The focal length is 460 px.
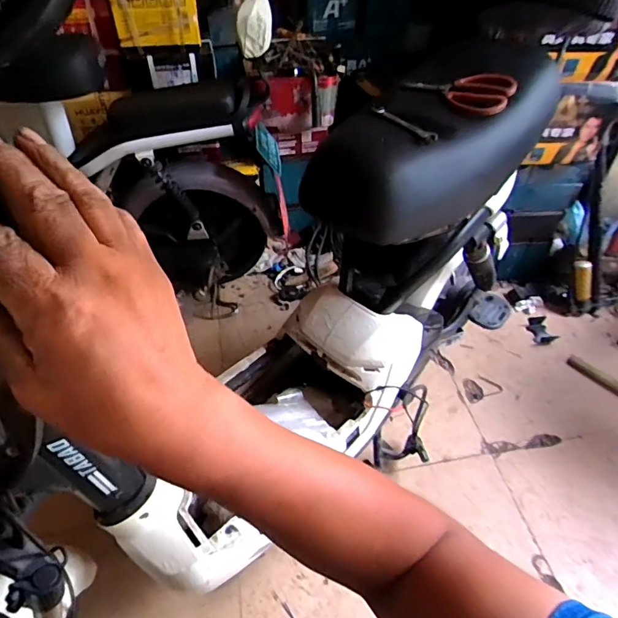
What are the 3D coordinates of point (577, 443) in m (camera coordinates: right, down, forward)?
(0.670, 0.336, 1.146)

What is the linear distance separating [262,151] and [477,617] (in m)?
0.984

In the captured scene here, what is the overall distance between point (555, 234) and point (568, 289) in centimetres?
19.4

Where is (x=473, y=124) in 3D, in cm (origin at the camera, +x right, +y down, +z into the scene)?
(21.9, -24.7, 61.3)

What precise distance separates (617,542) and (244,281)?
1.175 meters

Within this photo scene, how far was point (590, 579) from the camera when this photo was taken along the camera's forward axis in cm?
92.0

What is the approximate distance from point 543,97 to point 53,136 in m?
1.009

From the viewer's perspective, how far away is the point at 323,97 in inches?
47.29

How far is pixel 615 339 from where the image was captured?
56.13 inches

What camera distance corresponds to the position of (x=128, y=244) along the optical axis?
24.6 cm

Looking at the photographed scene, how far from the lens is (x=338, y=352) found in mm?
790

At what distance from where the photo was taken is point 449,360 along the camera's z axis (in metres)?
1.308

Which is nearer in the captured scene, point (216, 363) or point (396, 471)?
point (396, 471)

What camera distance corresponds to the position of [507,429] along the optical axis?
116.8cm

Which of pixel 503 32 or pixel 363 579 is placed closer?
pixel 363 579

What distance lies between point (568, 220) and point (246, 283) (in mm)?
1091

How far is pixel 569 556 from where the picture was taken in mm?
945

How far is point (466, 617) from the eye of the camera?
33.7cm

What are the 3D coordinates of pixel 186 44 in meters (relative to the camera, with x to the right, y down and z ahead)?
(-0.300, -0.645, 1.118)

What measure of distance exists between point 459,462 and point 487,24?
940 millimetres

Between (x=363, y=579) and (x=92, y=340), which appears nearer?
(x=92, y=340)

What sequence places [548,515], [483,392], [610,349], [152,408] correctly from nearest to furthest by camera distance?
[152,408]
[548,515]
[483,392]
[610,349]

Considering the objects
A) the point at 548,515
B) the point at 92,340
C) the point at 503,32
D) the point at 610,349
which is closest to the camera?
the point at 92,340
